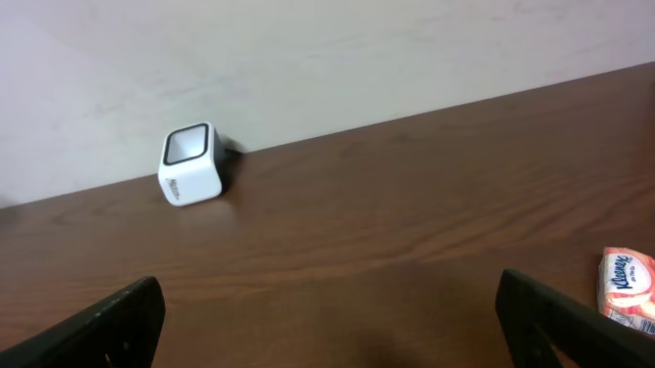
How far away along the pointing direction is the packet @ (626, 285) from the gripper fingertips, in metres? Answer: 0.102 metres
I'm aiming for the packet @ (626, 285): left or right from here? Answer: Right
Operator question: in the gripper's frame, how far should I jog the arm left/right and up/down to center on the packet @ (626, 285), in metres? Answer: Right: 0.202 metres, down: 0.083 metres
